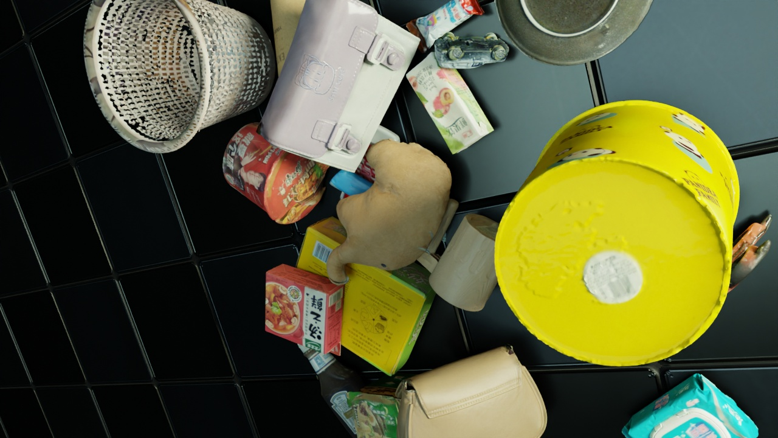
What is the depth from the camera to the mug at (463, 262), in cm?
75.2
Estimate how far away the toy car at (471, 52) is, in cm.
67.5
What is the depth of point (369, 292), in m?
0.817
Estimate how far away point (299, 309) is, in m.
0.816
